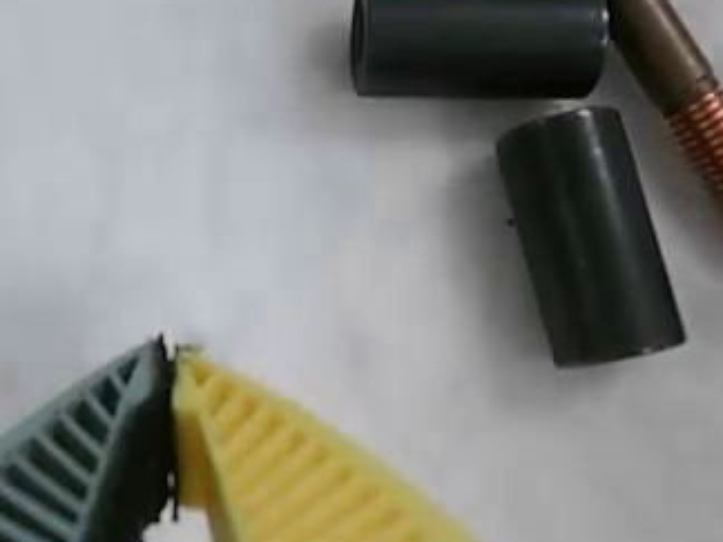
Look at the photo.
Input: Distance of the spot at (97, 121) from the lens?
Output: Its depth is about 14.7 cm.
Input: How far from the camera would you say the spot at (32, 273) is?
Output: Approximately 14.3 cm.
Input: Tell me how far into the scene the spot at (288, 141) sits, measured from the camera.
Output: About 15.1 cm from the camera.
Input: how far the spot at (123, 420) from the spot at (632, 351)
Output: ~7.0 cm
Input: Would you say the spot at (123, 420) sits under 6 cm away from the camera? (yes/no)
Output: no
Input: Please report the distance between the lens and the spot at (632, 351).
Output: Depth: 14.5 cm.
